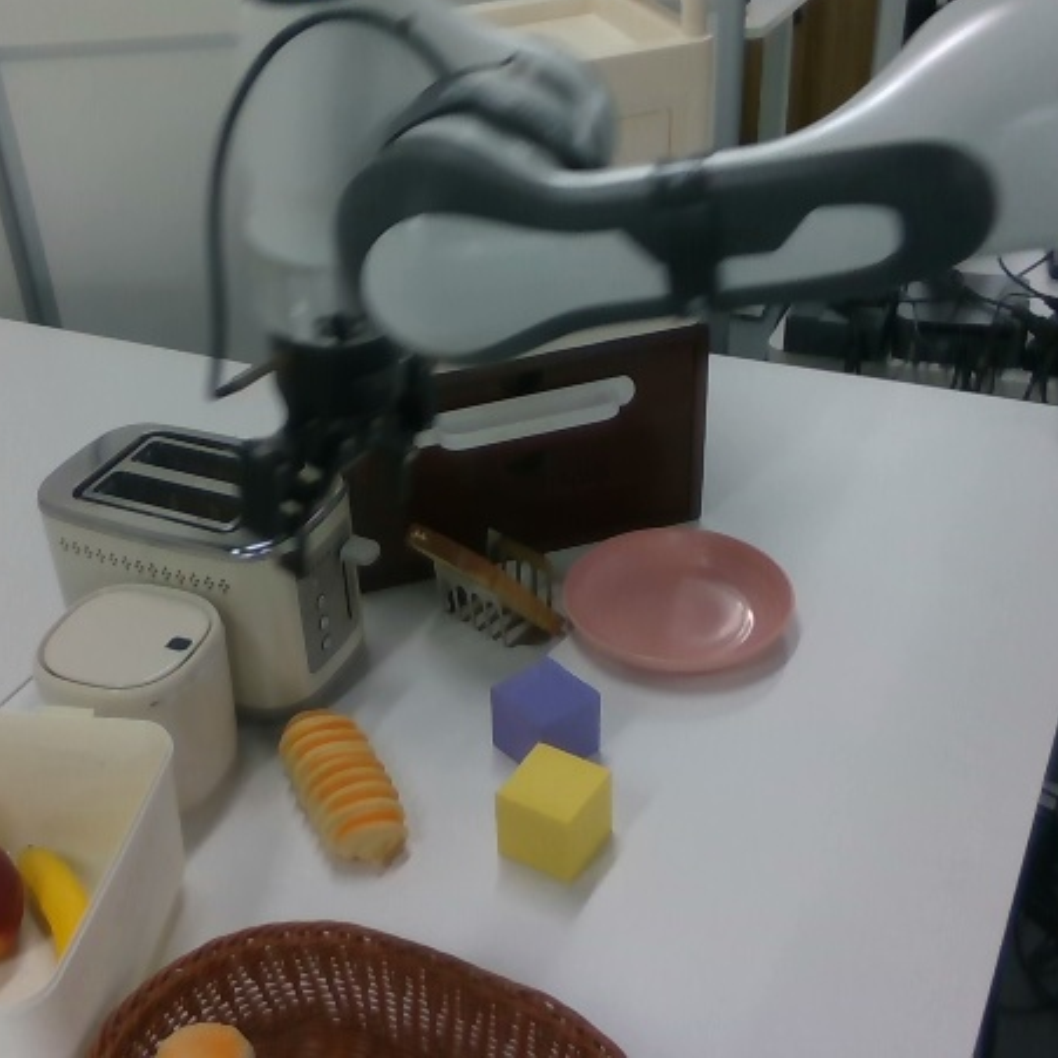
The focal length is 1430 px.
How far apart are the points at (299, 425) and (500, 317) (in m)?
0.221
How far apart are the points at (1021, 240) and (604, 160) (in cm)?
18.1
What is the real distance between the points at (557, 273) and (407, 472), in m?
0.321
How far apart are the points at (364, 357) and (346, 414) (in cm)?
3.7
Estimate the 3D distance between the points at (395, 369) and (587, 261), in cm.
21.4
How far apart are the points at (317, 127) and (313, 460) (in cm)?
20.8
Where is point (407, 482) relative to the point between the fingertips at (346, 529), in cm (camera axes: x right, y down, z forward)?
3.8, -2.9, 1.0
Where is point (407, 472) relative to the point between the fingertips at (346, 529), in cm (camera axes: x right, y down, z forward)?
3.7, -3.5, 0.5
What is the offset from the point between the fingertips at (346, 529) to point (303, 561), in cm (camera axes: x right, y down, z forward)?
-2.3, 1.8, -4.3
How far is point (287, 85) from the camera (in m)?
0.646
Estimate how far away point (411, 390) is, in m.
0.862
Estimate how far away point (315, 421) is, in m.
0.781
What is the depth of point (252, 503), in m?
0.800
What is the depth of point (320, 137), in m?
0.656
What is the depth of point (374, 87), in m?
0.645
